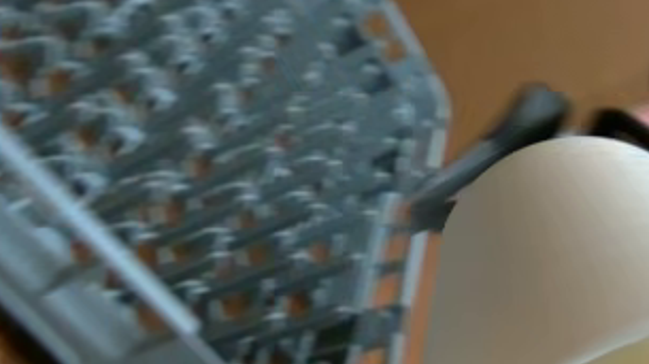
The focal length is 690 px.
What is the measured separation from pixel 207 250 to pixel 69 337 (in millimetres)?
152

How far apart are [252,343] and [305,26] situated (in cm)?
33.3

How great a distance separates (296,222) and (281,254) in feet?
0.11

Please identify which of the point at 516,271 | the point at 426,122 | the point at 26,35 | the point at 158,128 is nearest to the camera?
the point at 516,271

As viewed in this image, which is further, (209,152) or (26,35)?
(209,152)

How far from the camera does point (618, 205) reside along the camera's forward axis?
100 mm

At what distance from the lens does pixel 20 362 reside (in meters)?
0.38

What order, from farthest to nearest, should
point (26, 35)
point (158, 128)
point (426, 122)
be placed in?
point (426, 122)
point (158, 128)
point (26, 35)

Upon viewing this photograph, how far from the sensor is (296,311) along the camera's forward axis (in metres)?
0.55

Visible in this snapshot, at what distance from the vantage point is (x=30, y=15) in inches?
17.64

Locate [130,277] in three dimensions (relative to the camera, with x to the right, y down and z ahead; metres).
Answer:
(-0.086, 0.043, 0.322)

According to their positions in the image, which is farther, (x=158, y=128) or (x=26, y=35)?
(x=158, y=128)

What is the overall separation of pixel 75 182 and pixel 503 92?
59.0cm

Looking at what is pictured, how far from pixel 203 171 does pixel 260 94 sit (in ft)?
0.37

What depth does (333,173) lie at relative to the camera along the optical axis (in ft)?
2.14

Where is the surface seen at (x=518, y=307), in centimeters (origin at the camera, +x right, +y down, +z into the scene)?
(2.5, 1.6, 8.8)

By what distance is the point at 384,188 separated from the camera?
2.161ft

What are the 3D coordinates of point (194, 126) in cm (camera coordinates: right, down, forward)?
(-9.4, -4.0, 52.8)

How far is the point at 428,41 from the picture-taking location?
2.812 ft

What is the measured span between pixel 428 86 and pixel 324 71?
0.14 metres

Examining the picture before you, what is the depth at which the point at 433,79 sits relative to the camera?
76.4 cm

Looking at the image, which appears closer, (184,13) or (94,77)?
(94,77)

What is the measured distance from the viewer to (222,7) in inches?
24.27
